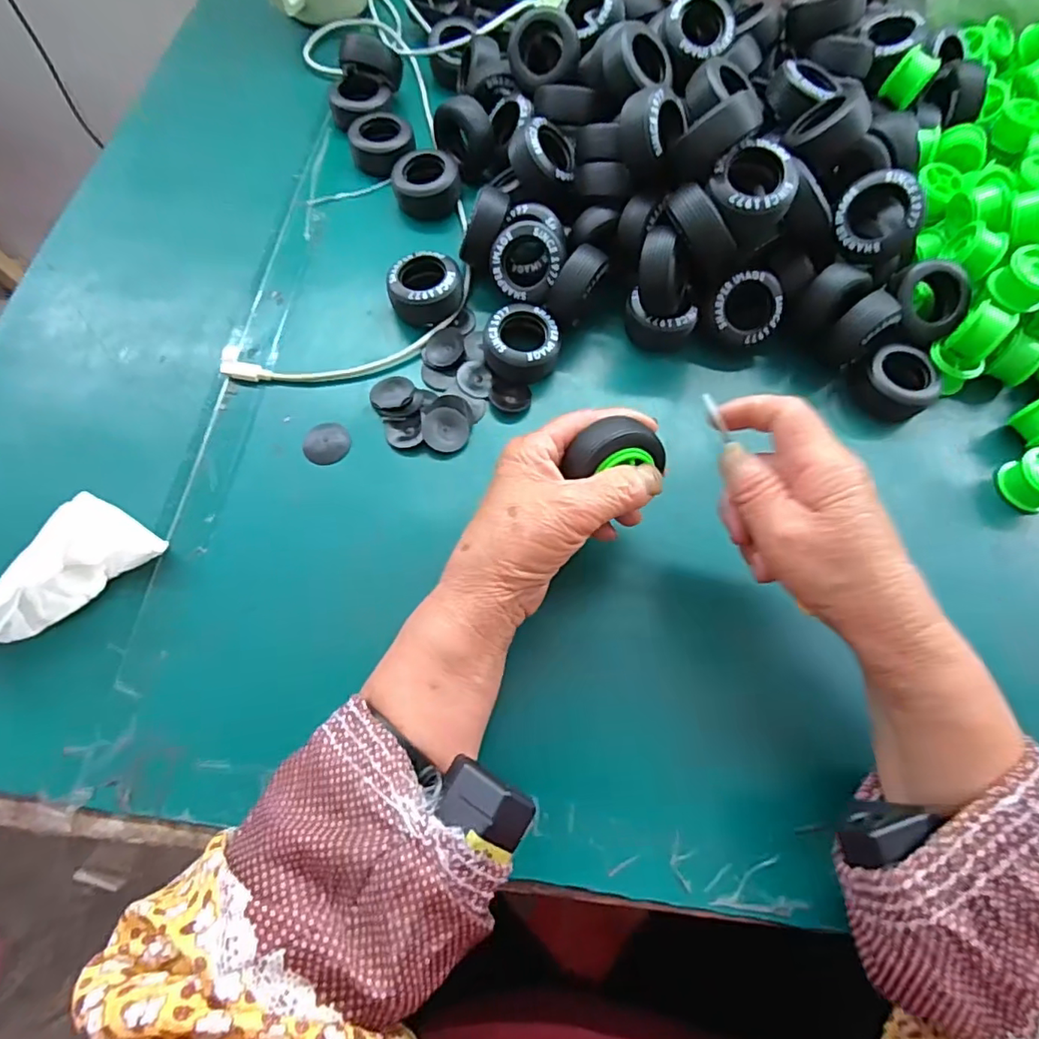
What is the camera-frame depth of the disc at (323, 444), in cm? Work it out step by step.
Edges: (302, 444), (351, 444)
Actual span across the view ≈ 3.0 cm
Apparent span = 351 − 302 = 49 px
Focal length ≈ 560 px
Distance = focal length × actual span / apparent span = 560 × 3.0 / 49 = 34.3 cm
